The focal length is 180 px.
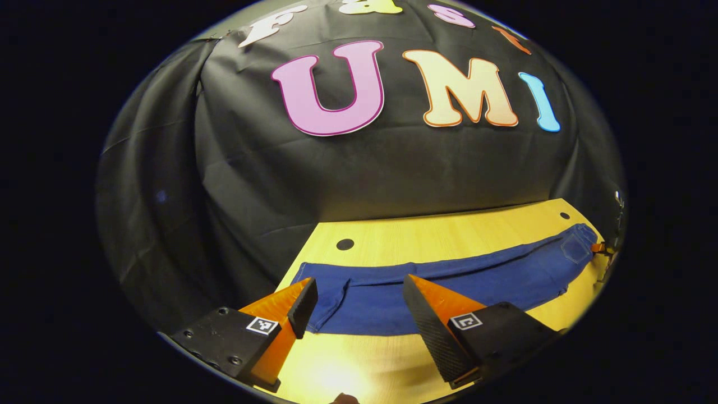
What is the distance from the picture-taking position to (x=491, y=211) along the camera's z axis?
0.511 meters

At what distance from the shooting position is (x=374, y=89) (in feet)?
1.143

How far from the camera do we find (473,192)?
19.20 inches

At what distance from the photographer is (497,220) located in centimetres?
45.6

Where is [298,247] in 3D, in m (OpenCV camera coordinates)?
(-0.257, 0.206, 0.722)

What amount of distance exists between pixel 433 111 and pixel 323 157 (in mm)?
331

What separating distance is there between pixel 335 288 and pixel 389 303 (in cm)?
12.8

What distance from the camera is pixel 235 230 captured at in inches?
26.29

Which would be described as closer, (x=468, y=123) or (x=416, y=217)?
(x=468, y=123)

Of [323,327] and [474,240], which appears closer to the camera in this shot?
[323,327]

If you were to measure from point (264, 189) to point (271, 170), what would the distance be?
90mm

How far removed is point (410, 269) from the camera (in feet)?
1.246

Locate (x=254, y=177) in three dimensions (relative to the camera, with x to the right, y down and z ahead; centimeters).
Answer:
(-35.1, -10.8, 53.5)

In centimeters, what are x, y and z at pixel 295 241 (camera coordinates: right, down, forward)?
(-25.7, 17.3, 70.0)

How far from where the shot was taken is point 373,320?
0.283m

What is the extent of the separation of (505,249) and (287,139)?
69.2cm

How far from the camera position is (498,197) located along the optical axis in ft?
1.575

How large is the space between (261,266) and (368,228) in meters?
0.590

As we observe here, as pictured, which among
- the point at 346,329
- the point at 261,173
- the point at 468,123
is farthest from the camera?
the point at 261,173

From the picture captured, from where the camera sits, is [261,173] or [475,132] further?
[261,173]

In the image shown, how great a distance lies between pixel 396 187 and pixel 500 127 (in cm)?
39.9

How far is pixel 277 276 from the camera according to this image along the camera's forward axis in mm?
766

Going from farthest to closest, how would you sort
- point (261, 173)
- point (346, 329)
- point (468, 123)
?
point (261, 173), point (468, 123), point (346, 329)
